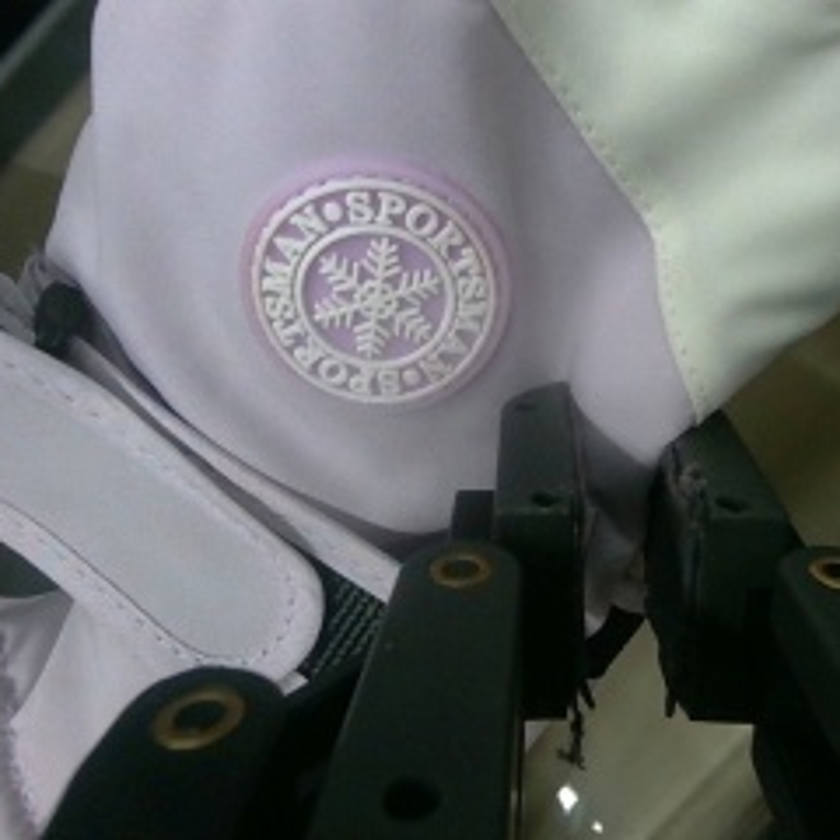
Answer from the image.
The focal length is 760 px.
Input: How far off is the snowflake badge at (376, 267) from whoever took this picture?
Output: It's about 9.2 centimeters away.
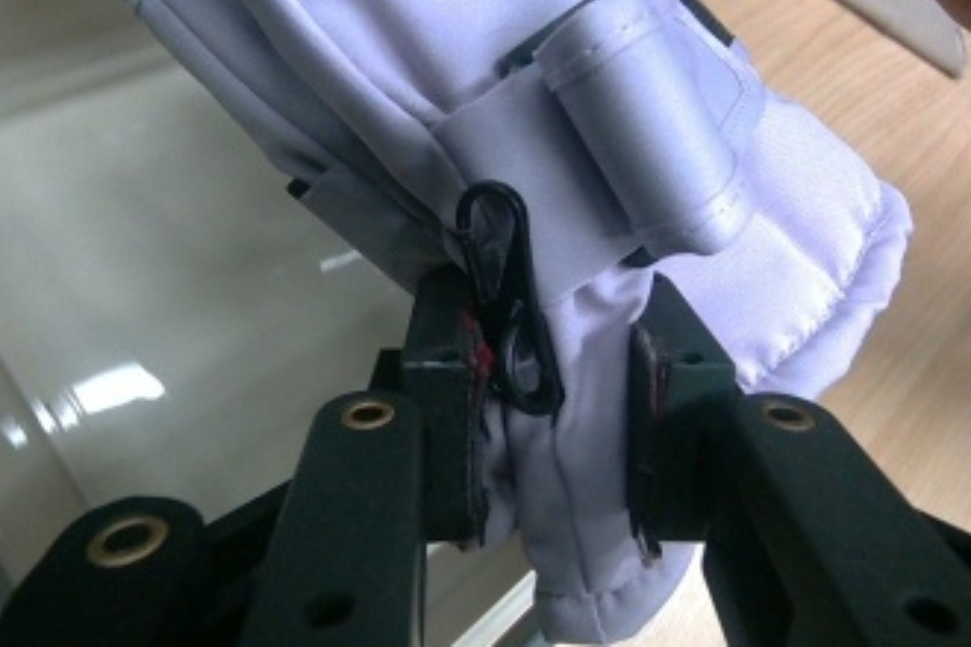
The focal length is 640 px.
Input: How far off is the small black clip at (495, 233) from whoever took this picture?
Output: It's about 8.5 centimeters away.
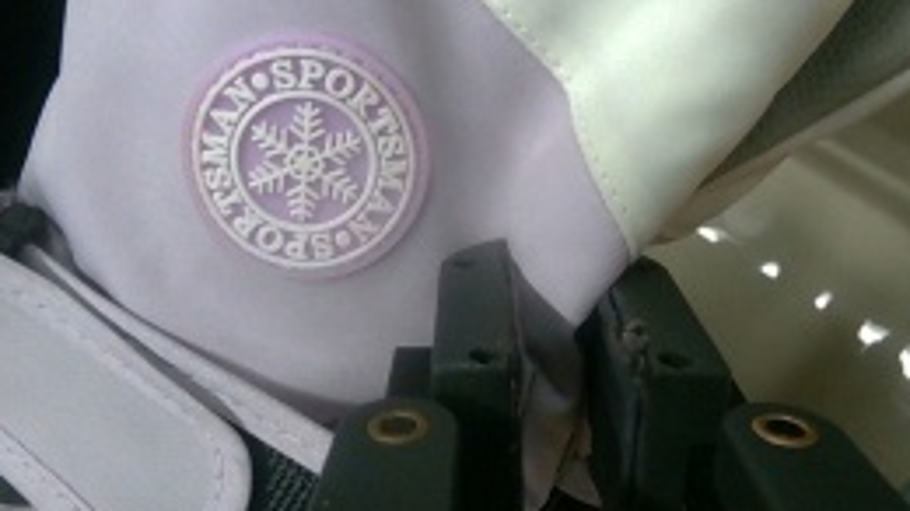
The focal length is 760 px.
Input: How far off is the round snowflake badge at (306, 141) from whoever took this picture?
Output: It's about 9.4 centimeters away.
